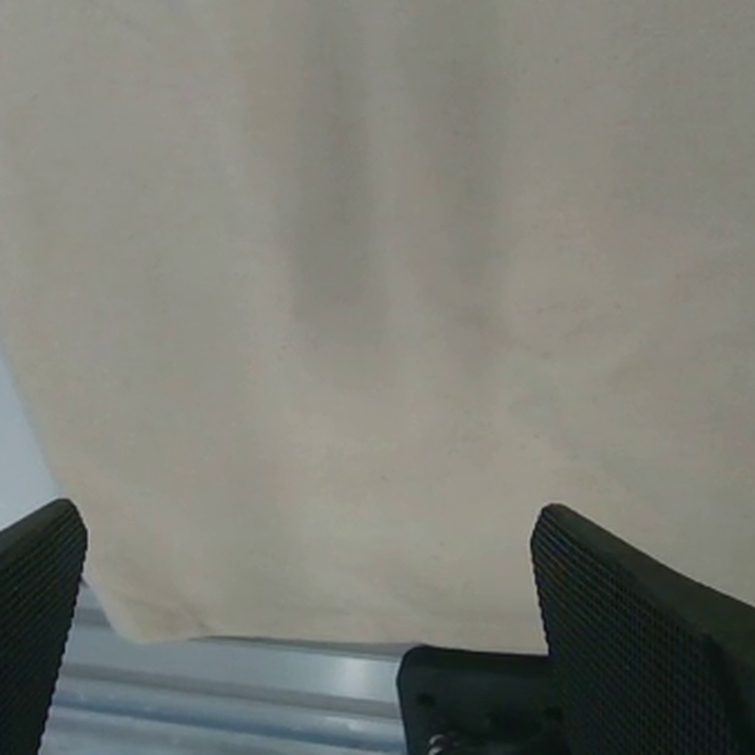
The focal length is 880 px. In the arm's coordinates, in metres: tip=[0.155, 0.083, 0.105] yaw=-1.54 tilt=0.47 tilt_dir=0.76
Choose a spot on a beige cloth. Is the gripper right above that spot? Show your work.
Beige cloth: at (416, 201)
Going straight down, the gripper lands at: (425, 314)
Offset right in the picture: about -0.004 m
Offset up in the picture: about 0.029 m
Picture right, in the arm's axes = (cos(yaw), sin(yaw)) = (cos(-1.54), sin(-1.54)) = (0.031, -1.000)
Picture up, in the arm's axes = (-sin(yaw), cos(yaw)) = (1.000, 0.031)
Move = offset right * picture right + offset up * picture up = -0.004 * (0.031, -1.000) + 0.029 * (1.000, 0.031) = (0.029, 0.005) m
Goal = tip + move = (0.155, 0.083) + (0.029, 0.005) = (0.184, 0.088) m
Length of the move = sqrt(0.029^2 + 0.005^2) = 0.029 m
Lined up (within 0.02 m)? 0.029 >= 0.02, so no
